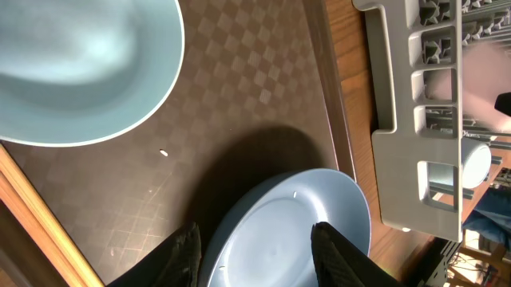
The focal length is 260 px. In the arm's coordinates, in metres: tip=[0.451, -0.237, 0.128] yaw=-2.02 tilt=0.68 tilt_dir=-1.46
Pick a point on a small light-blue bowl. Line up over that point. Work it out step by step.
Small light-blue bowl: pixel (258, 256)
Spot straight below the gripper: (162, 170)
Error right in the picture ≈ 0.092 m
Error up in the picture ≈ -0.101 m
Picture right, in the arm's axes = (cos(yaw), sin(yaw)) = (cos(-2.02), sin(-2.02)) = (-0.434, -0.901)
Picture up, in the arm's axes = (-sin(yaw), cos(yaw)) = (0.901, -0.434)
Move = error right × picture right + error up × picture up = 0.092 × (-0.434, -0.901) + (-0.101) × (0.901, -0.434) = (-0.131, -0.039) m
New position = tip + move = (0.451, -0.237) + (-0.131, -0.039) = (0.320, -0.276) m
Distance to move = √((-0.131)² + (-0.039)²) = 0.137 m
Lined up before moving (within 0.02 m)? 0.137 ≥ 0.02, so no
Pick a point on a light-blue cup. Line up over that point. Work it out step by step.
Light-blue cup: pixel (56, 114)
Spot straight below the gripper: (162, 170)
Error right in the picture ≈ -0.063 m
Error up in the picture ≈ 0.043 m
Picture right, in the arm's axes = (cos(yaw), sin(yaw)) = (cos(-2.02), sin(-2.02)) = (-0.434, -0.901)
Picture up, in the arm's axes = (-sin(yaw), cos(yaw)) = (0.901, -0.434)
Move = error right × picture right + error up × picture up = -0.063 × (-0.434, -0.901) + 0.043 × (0.901, -0.434) = (0.066, 0.038) m
New position = tip + move = (0.451, -0.237) + (0.066, 0.038) = (0.517, -0.199) m
Distance to move = √(0.066² + 0.038²) = 0.076 m
Lined up before moving (within 0.02 m)? 0.076 ≥ 0.02, so no
